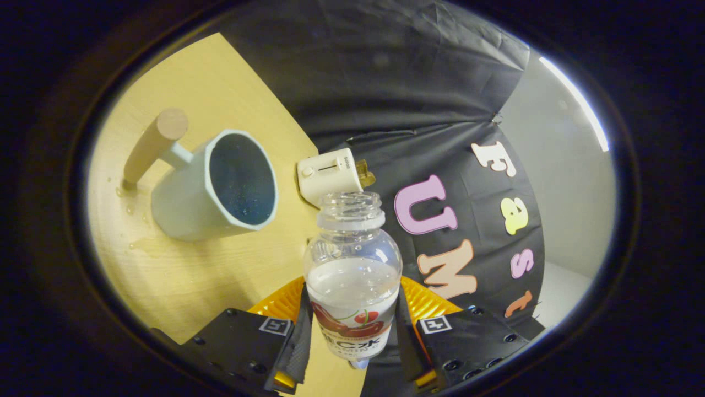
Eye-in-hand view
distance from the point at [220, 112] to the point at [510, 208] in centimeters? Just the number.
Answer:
137.7
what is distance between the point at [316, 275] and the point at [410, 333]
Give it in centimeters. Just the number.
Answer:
6.4
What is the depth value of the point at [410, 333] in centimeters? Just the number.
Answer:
6.3
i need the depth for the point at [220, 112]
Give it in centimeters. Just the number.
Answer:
19.6
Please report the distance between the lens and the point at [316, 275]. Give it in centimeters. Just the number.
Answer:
9.6
